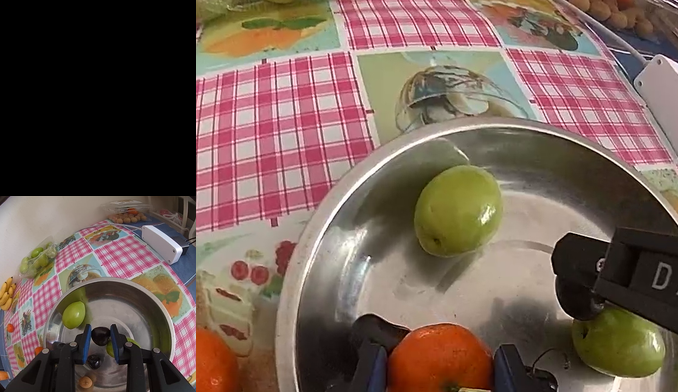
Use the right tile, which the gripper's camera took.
The range from the camera to the surface at (442, 304) is 6.7in.
The depth of the steel bowl at pixel (342, 268) is 6.2in.
In camera coordinates, the tangerine at pixel (439, 376) has a depth of 4.1in.
Weighing the surface at (387, 361) against the surface at (481, 269) for camera distance, the nearer is the surface at (387, 361).
